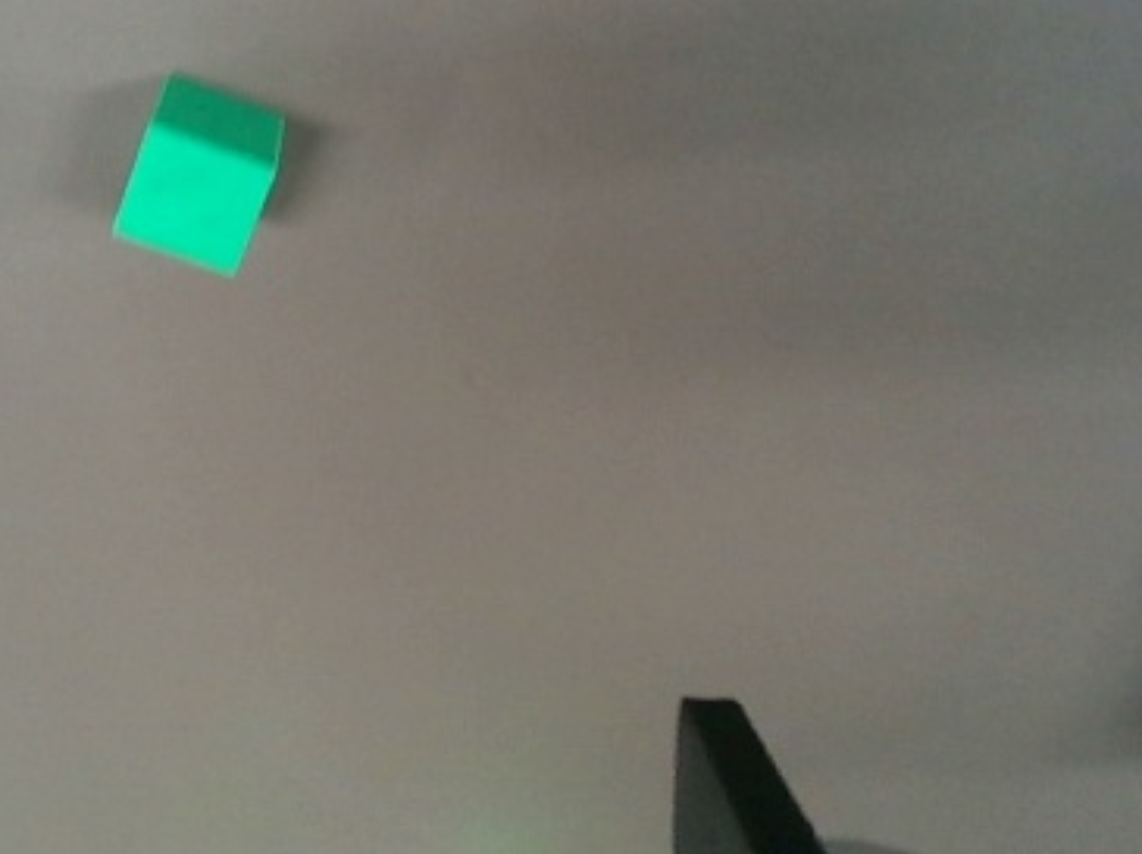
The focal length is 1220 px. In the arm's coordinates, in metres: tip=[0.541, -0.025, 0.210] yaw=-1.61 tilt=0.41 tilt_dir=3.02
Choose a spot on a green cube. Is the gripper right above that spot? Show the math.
Green cube: at (204, 170)
Going straight down, the gripper lands at: (381, 182)
Error right in the picture ≈ -0.045 m
Error up in the picture ≈ 0.015 m
Picture right, in the arm's axes = (cos(yaw), sin(yaw)) = (cos(-1.61), sin(-1.61)) = (-0.039, -0.999)
Picture up, in the arm's axes = (-sin(yaw), cos(yaw)) = (0.999, -0.039)
Move = error right · picture right + error up · picture up = -0.045 · (-0.039, -0.999) + 0.015 · (0.999, -0.039) = (0.017, 0.044) m
Target = tip + move = (0.541, -0.025) + (0.017, 0.044) = (0.558, 0.019) m
Distance to move = √(0.017² + 0.044²) = 0.047 m
Lined up (within 0.02 m)? 0.047 ≥ 0.02, so no
